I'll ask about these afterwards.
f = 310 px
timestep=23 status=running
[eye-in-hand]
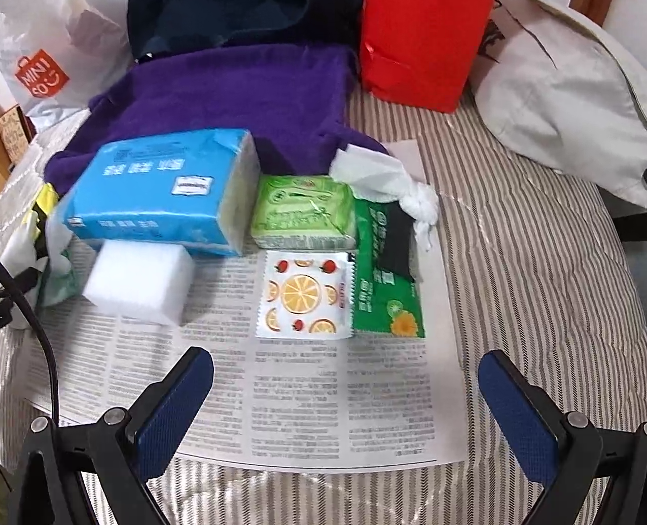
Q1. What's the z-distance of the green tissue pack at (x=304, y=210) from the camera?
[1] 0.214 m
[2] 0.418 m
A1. 1

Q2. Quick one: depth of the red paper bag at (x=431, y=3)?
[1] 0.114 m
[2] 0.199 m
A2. 2

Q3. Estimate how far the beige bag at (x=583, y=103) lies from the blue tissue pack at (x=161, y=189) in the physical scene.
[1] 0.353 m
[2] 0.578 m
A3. 1

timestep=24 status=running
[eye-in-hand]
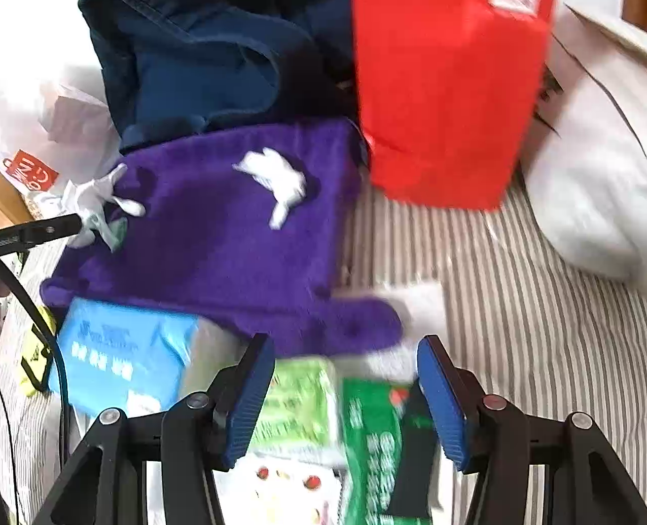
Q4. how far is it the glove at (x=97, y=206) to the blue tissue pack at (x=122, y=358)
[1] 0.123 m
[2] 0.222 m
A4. 2

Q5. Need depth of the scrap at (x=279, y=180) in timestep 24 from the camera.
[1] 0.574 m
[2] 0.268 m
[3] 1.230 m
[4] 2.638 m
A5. 2

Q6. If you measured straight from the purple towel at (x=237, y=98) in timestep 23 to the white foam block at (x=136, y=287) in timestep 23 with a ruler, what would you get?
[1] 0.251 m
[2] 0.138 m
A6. 1

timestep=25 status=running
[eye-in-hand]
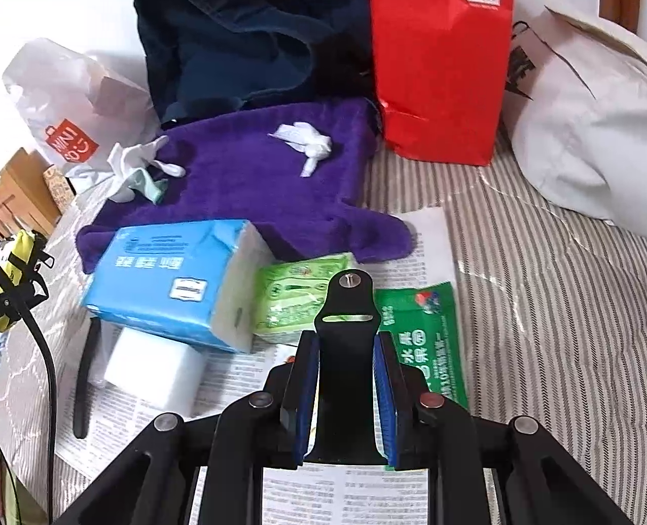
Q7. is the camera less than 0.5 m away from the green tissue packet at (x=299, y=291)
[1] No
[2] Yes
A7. 2

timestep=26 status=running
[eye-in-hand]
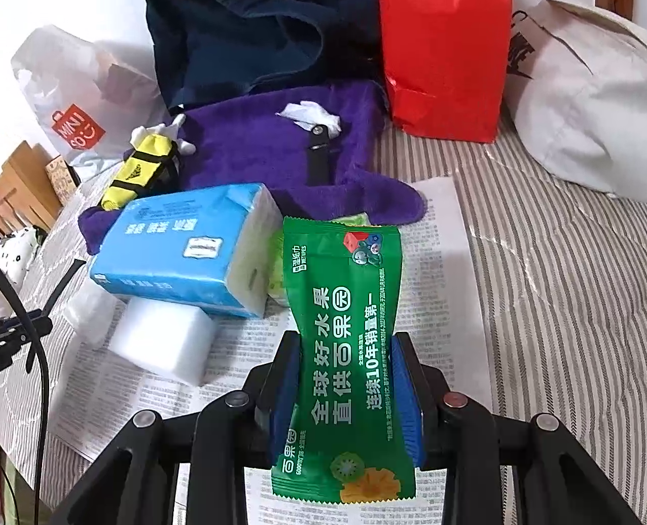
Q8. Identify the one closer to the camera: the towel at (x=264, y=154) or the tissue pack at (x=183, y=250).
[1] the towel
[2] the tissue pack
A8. 2

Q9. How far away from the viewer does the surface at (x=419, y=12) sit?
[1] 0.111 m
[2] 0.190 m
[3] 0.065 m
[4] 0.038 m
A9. 2

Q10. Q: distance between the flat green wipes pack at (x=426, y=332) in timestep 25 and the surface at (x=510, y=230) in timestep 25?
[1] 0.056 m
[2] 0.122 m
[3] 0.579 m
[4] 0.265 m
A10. 2

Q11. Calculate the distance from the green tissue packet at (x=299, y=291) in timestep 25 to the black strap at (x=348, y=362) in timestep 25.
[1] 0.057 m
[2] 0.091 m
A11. 2

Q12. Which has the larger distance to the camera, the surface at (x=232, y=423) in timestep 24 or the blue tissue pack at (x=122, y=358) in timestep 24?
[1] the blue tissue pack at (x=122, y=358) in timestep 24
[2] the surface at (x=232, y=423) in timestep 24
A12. 1

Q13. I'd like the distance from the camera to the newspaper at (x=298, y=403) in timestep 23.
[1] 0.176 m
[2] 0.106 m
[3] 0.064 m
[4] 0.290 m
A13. 1

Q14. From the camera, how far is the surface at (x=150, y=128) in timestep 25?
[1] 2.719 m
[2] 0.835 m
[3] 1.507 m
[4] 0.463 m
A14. 4

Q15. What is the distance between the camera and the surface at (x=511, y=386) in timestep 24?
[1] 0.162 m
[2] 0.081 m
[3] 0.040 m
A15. 1

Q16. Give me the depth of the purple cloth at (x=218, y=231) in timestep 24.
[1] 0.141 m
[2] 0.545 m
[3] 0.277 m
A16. 3

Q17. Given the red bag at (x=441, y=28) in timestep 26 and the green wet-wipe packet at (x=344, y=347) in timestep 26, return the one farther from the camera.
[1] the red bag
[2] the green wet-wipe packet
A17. 1

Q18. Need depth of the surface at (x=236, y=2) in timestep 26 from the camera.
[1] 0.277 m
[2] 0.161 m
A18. 1

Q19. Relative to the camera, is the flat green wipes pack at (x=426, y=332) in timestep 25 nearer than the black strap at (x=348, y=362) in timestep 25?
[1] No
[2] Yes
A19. 1

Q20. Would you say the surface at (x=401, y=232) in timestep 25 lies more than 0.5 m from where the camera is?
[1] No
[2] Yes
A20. 1

